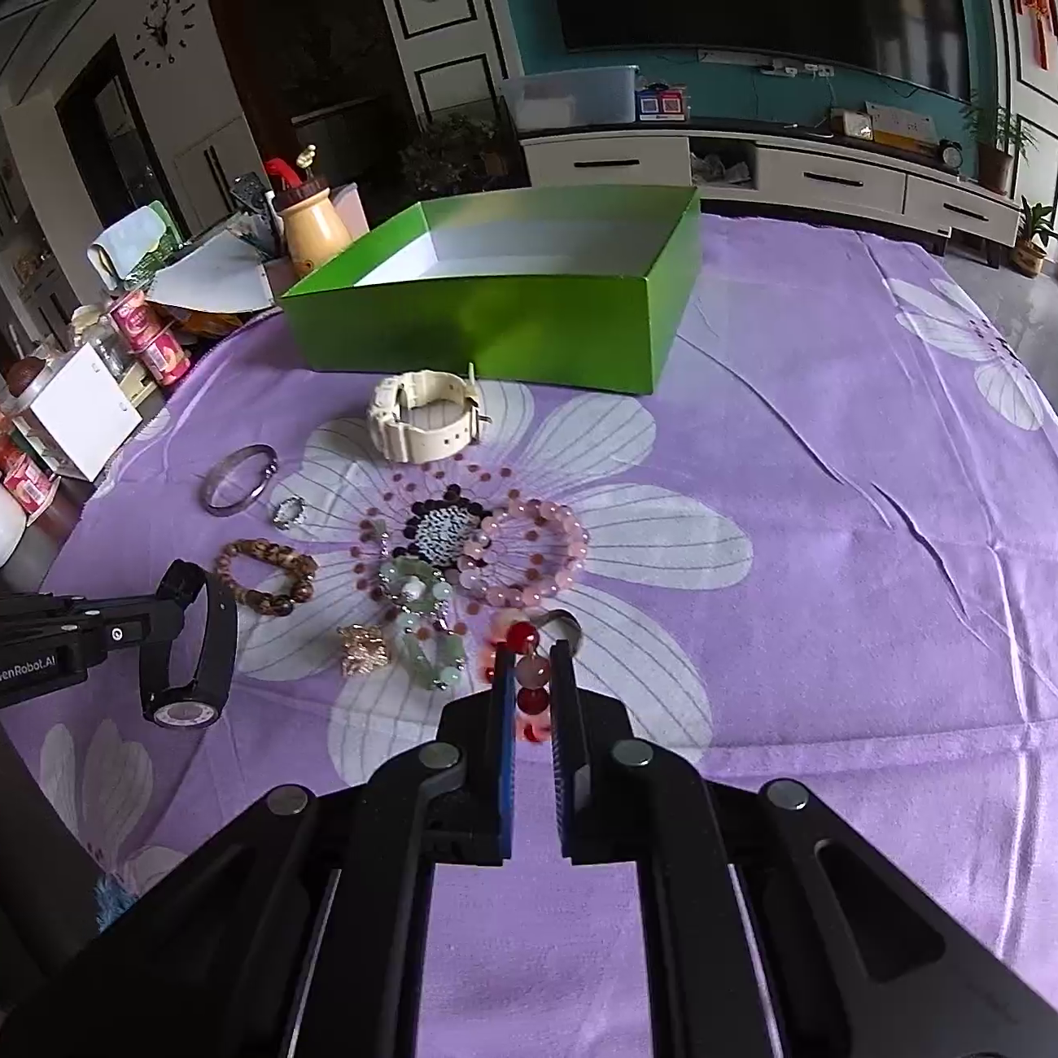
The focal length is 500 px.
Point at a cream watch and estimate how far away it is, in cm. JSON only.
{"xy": [404, 442], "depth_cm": 25.4}
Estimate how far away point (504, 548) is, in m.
0.227
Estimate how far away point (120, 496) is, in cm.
33.5
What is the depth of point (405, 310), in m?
0.285
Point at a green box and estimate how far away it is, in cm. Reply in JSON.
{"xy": [531, 284], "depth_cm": 24.0}
